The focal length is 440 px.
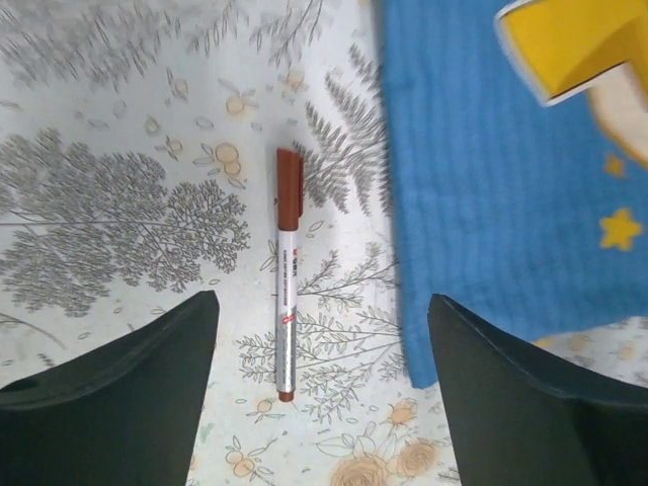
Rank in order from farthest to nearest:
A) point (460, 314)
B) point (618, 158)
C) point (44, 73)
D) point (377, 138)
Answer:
point (618, 158) → point (377, 138) → point (44, 73) → point (460, 314)

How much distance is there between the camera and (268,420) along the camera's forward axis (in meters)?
0.258

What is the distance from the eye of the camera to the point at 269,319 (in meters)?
0.245

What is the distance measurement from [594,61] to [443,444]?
25.9 centimetres

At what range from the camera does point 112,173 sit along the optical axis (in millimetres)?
211

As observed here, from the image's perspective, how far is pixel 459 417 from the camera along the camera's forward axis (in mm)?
113

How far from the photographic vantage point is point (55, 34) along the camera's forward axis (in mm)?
194

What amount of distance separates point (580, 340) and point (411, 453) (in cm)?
14.3

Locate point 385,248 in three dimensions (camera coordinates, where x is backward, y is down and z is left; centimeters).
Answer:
(-25.2, 0.3, -3.6)

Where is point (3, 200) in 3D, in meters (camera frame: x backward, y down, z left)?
(-0.202, -0.019, 0.149)

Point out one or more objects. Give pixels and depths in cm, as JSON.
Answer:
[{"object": "brown-capped marker", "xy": [286, 273], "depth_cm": 23.3}, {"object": "blue cloth", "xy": [529, 182], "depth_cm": 25.2}]

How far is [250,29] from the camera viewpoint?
0.212 m

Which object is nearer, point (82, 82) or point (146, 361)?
point (146, 361)

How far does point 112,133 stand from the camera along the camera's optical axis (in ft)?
0.680

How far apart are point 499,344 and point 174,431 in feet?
0.261

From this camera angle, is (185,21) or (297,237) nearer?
(185,21)

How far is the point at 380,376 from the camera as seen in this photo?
0.883ft

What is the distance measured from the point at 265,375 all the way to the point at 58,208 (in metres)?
0.139
